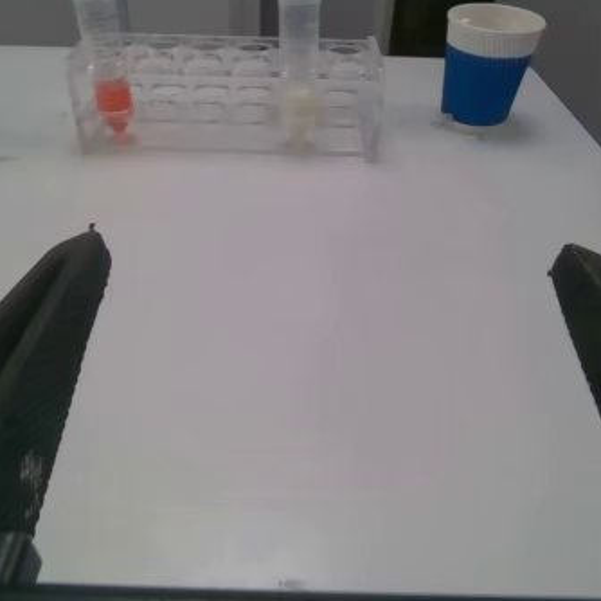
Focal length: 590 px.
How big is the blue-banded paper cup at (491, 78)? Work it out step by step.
True size ≈ 10.3 cm
Opposite edges: (488, 125), (497, 3)
Apparent size = √((497 − 488)² + (125 − 3)²) = 122 px
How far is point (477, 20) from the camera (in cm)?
49.0
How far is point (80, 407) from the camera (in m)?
0.275
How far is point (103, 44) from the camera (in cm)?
44.0
